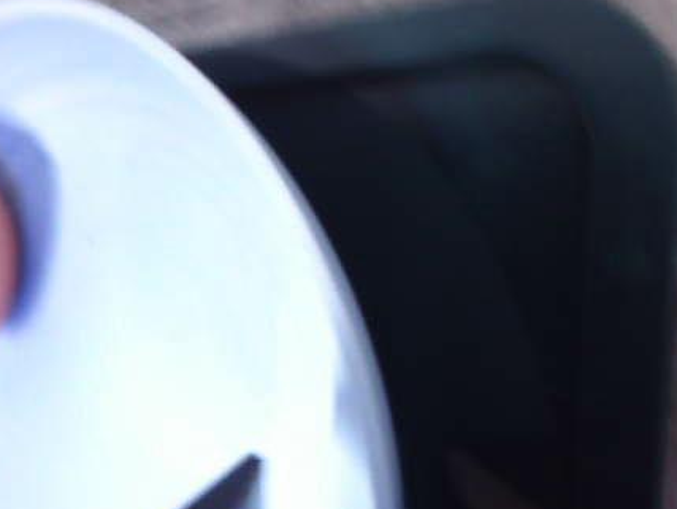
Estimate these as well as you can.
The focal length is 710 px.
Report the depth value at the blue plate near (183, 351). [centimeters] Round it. 15
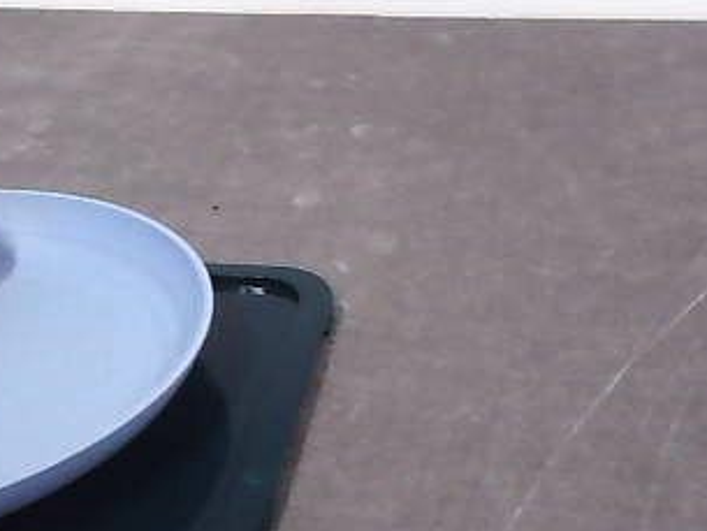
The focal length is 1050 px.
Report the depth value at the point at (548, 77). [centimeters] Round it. 62
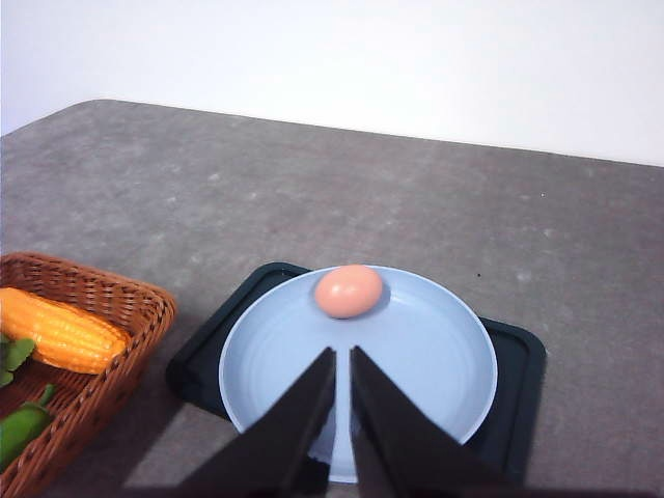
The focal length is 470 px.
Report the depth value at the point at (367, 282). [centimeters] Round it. 39
